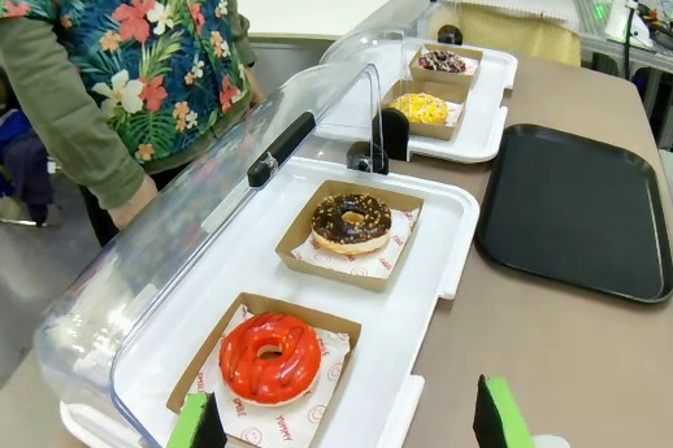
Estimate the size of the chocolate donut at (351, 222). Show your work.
Actual size ≈ 9.1 cm
Endpoints: (312, 224), (390, 224)
Apparent size = 390 - 312 = 78 px
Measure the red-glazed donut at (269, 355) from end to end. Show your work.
Actual size ≈ 9.3 cm
Endpoints: (220, 359), (320, 359)
Apparent size = 320 - 220 = 100 px
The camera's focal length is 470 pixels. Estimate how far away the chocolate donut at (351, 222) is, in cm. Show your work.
Distance from the camera = focal length · actual size / apparent size = 470 · 9.1 / 78 = 54.8 cm
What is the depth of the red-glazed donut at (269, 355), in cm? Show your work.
Distance from the camera = focal length · actual size / apparent size = 470 · 9.3 / 100 = 43.7 cm
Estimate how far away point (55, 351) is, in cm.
28.7
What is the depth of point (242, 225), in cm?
59.5
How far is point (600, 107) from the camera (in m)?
0.770
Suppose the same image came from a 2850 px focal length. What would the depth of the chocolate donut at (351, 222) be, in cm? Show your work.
Distance from the camera = focal length · actual size / apparent size = 2850 · 9.1 / 78 = 332.5 cm
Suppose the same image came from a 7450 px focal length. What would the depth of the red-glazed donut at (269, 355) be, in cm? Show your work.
Distance from the camera = focal length · actual size / apparent size = 7450 · 9.3 / 100 = 692.9 cm
